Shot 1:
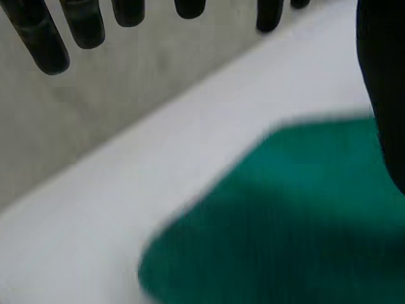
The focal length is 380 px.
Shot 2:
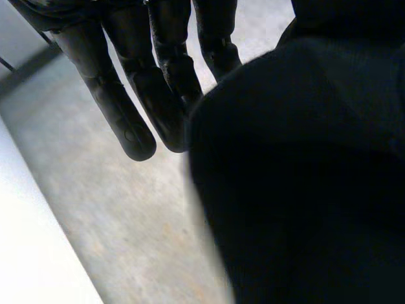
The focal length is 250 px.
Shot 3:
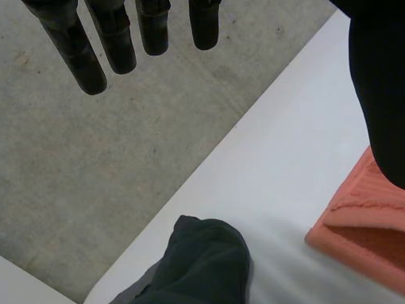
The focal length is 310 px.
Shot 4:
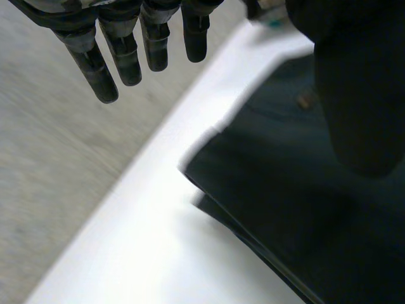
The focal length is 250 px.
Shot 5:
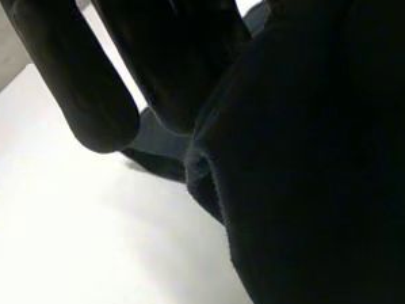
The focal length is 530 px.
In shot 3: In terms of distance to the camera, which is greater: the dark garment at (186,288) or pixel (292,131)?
Pixel (292,131).
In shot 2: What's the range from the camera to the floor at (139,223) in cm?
77.7 cm.
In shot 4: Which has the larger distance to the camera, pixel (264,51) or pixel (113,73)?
Pixel (113,73).
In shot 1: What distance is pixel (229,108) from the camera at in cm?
51.0 cm.
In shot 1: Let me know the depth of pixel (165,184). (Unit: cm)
39.1 cm.
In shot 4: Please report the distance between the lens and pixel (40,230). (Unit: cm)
52.8 cm.
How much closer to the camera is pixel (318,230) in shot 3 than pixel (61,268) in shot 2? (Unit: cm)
36.4 cm.
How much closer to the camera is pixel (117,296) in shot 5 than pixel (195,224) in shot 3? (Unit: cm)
14.9 cm.
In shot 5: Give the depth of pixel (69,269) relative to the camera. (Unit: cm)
31.2 cm.
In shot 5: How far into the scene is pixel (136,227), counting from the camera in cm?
30.0 cm.
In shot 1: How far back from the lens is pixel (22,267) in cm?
37.4 cm.
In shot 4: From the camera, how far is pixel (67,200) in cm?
55.8 cm.
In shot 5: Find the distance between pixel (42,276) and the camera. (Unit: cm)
32.4 cm.
